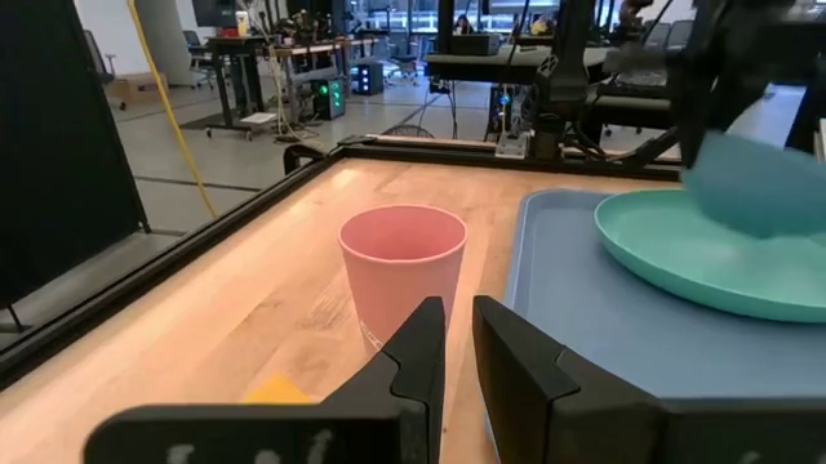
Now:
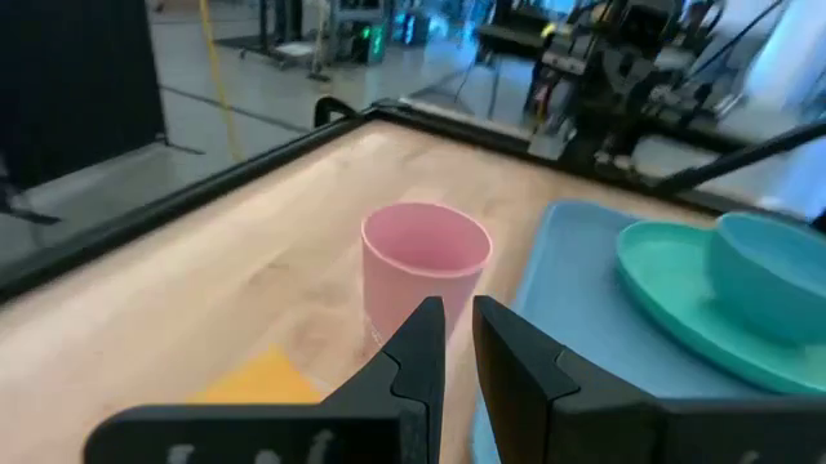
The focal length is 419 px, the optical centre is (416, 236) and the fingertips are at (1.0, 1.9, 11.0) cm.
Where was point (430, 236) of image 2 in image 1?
[408, 235]
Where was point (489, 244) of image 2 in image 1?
[465, 227]
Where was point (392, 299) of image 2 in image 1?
[381, 296]
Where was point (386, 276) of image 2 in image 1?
[370, 273]
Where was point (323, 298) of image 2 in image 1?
[318, 324]
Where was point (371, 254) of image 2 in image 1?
[351, 256]
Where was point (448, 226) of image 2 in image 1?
[423, 220]
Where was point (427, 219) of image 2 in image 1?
[402, 218]
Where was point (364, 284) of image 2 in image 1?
[352, 292]
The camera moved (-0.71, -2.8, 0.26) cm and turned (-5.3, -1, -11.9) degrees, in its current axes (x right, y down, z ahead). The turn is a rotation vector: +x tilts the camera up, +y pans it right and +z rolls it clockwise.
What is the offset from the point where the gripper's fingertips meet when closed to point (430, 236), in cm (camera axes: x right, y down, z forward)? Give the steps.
Same point in image 1: (408, 235)
Lens distortion: small
Corrected for the turn = (408, 235) rotated by (5.3, 1, 11.9) degrees = (420, 196)
Parallax in y = 196 - 236 = -40 px
Pixels from centre = 196 - 236 = -40 px
Depth = (focal length * move down - pixels from centre * move ahead) / parallax = (419 * (-2.8) - (-40) * 0.26) / (-40) = (-1173.2 - (-10.4)) / (-40) = -1162.8 / (-40) = 29.1 cm
Right of the camera = (x - centre x) * depth / focal length = (430 - 416) * 29.1 / 419 = 1.0 cm
Down from the camera = (y - centre y) * depth / focal length = (236 - 236) * 29.1 / 419 = 0.0 cm
Offset = (right, down, depth) - fingertips = (1.0, 0.0, 29.1) - (1.0, 1.9, 11.0) = (0.0, -1.9, 18.1) cm
Between the fingers? no
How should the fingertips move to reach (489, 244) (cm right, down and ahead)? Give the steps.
Same point in image 1: (465, 227)
Lens distortion: small
Corrected for the turn = (465, 227) rotated by (5.3, 1, 11.9) degrees = (477, 199)
Parallax in y = 199 - 244 = -45 px
Pixels from centre = 199 - 236 = -37 px
Depth = (focal length * move down - pixels from centre * move ahead) / parallax = (419 * (-2.8) - (-37) * 0.26) / (-45) = (-1173.2 - (-9.62)) / (-45) = -1163.58 / (-45) = 25.9 cm
Right of the camera = (x - centre x) * depth / focal length = (489 - 416) * 25.9 / 419 = 4.5 cm
Down from the camera = (y - centre y) * depth / focal length = (244 - 236) * 25.9 / 419 = 0.5 cm
Offset = (right, down, depth) - fingertips = (4.5, 0.5, 25.9) - (1.0, 1.9, 11.0) = (3.5, -1.4, 14.9) cm
Between the fingers? no
